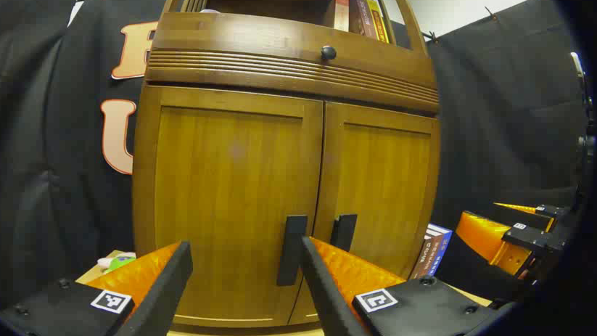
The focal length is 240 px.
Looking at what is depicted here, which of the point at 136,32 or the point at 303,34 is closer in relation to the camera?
the point at 303,34

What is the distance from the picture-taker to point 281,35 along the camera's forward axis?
334 mm

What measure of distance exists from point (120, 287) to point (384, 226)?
0.434m

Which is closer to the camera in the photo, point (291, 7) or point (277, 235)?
point (277, 235)

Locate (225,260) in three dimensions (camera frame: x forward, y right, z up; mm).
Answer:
(342, -108, -177)

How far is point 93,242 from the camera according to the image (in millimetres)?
666

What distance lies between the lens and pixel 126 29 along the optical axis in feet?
1.931

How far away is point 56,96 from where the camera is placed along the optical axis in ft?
1.568

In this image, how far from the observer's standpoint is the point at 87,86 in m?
0.585

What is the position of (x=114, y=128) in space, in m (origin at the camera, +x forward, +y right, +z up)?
(0.646, -0.672, 0.145)

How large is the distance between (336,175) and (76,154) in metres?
0.942

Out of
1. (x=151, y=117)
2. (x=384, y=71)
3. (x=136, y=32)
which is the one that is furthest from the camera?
(x=136, y=32)

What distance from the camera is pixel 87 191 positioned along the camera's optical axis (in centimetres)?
64.7

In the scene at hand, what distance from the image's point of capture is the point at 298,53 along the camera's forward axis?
0.345m

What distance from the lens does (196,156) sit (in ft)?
1.006

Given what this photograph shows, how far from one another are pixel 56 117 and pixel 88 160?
0.247 m

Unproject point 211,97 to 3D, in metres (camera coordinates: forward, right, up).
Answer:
(0.305, -0.125, 0.116)

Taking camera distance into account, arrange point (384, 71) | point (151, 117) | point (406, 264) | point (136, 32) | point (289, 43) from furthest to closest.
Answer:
point (136, 32) > point (406, 264) > point (384, 71) > point (289, 43) > point (151, 117)

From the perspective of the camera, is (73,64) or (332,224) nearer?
(332,224)

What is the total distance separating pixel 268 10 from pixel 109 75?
0.705 metres

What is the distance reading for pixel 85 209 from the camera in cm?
64.1

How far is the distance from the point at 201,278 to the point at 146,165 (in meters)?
0.235

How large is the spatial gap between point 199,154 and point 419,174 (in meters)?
0.415
